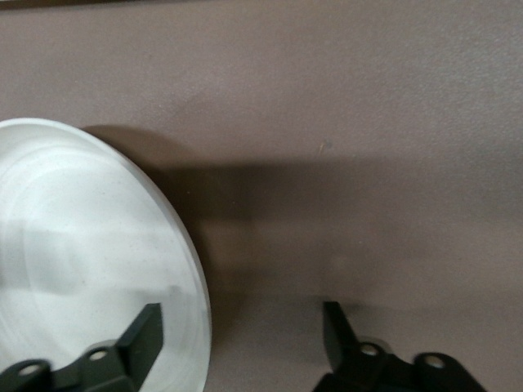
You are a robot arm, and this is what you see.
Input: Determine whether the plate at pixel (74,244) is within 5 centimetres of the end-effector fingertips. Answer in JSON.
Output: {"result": false}
